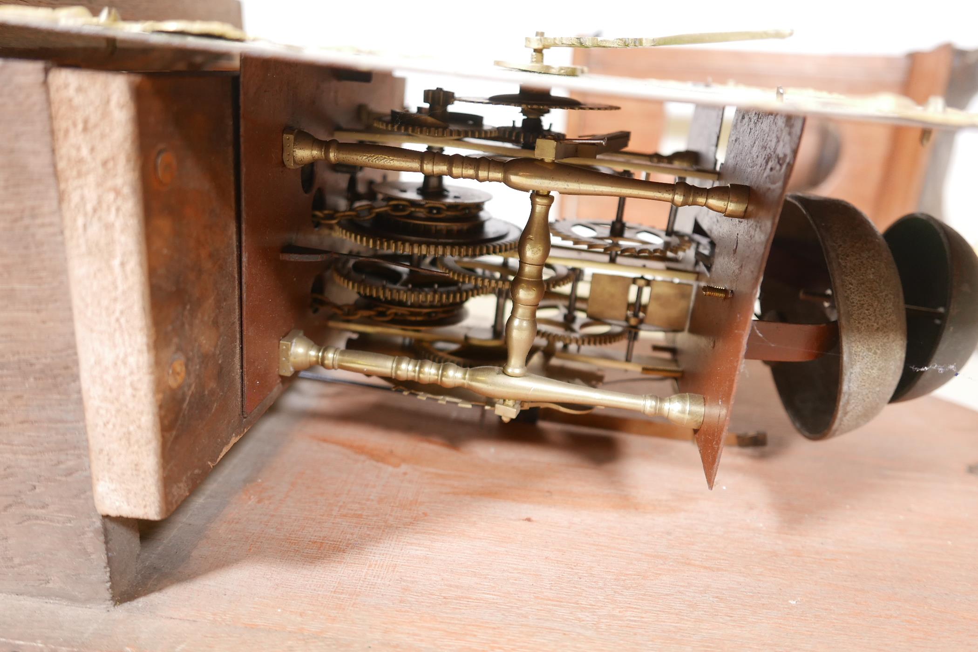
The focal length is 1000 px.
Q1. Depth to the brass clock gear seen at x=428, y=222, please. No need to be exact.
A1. 13 inches

